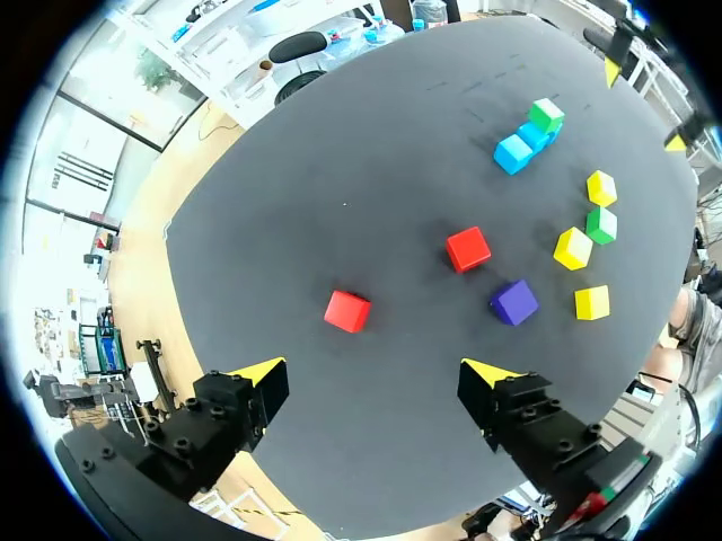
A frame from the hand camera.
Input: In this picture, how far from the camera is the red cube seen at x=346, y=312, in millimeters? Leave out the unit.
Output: 209
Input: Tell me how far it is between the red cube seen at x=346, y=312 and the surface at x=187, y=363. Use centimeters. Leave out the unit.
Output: 182.2
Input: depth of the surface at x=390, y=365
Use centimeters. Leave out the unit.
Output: 22.2
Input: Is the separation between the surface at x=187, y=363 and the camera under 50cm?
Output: No.
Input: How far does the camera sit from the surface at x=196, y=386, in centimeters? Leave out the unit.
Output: 6.2
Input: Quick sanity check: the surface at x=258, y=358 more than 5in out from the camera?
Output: Yes.
